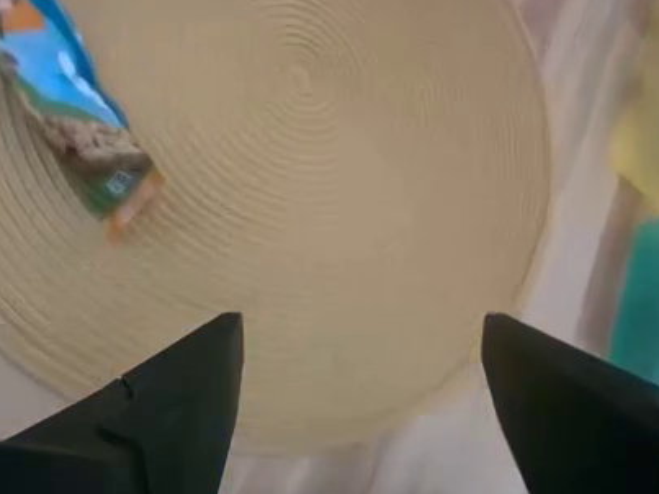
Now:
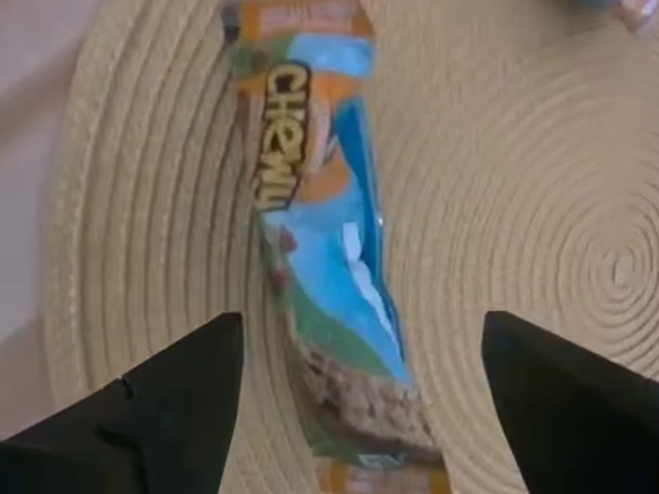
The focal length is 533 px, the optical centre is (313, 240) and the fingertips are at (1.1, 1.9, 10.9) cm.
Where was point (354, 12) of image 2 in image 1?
out of view
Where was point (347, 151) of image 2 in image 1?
out of view
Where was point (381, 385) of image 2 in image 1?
[98, 126]
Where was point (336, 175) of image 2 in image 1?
[30, 14]
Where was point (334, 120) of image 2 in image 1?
out of view
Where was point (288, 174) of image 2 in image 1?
out of view
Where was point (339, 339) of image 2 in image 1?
[67, 111]
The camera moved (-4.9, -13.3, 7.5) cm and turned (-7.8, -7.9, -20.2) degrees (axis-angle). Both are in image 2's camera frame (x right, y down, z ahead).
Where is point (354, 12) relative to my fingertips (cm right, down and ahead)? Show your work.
In image 1: out of view, so can't triangulate
Depth ≈ 13.3 cm
Right of the camera = (x − centre x) × depth / focal length = (354 − 313) × 13.3 / 533 = 1.0 cm
Down from the camera = (y − centre y) × depth / focal length = (12 − 240) × 13.3 / 533 = -5.7 cm
From the fingertips = (right, down, depth) − fingertips = (1.0, -5.7, 13.3) − (1.1, 1.9, 10.9) = (-0.1, -7.6, 2.4) cm
Would the fingertips close on that exact spot? no
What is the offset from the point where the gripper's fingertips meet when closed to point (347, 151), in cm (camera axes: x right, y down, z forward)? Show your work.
In image 1: out of view, so can't triangulate
Depth ≈ 13.5 cm
Right of the camera = (x − centre x) × depth / focal length = (347 − 313) × 13.5 / 533 = 0.9 cm
Down from the camera = (y − centre y) × depth / focal length = (151 − 240) × 13.5 / 533 = -2.3 cm
From the fingertips = (right, down, depth) − fingertips = (0.9, -2.3, 13.5) − (1.1, 1.9, 10.9) = (-0.2, -4.2, 2.6) cm
Would the fingertips close on that exact spot? no
